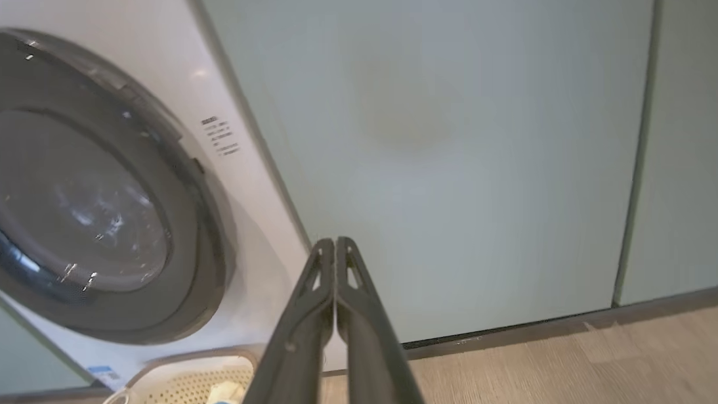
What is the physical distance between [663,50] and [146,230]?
2.182ft

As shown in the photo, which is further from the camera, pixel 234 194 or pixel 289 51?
pixel 234 194

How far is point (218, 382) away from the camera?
1.875 feet

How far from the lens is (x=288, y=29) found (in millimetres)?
318

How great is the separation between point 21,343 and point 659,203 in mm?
1155

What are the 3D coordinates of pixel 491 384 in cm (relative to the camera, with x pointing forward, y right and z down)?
(55.6, 22.7, 31.2)

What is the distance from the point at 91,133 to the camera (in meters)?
0.355

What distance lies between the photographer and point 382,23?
0.319 m

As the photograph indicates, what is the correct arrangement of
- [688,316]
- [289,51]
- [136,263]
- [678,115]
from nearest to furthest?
[289,51]
[678,115]
[136,263]
[688,316]

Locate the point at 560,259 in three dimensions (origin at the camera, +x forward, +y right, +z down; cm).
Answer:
(47.4, 28.7, 8.2)

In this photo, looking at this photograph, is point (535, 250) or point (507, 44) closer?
point (507, 44)

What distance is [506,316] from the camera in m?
0.535

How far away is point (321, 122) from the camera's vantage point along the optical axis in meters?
0.368

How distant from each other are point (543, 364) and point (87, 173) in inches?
30.41

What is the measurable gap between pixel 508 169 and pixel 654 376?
0.426m

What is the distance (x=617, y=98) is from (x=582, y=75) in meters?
0.052

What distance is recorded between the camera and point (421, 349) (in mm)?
630

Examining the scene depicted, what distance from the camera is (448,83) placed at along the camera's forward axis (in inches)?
13.79

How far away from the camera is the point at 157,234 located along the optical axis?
447mm

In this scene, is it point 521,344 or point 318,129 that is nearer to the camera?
point 318,129

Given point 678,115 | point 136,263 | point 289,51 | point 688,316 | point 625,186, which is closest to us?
point 289,51

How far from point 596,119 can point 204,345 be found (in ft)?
2.269

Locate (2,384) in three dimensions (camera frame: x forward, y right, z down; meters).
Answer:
(0.687, -0.884, 0.454)
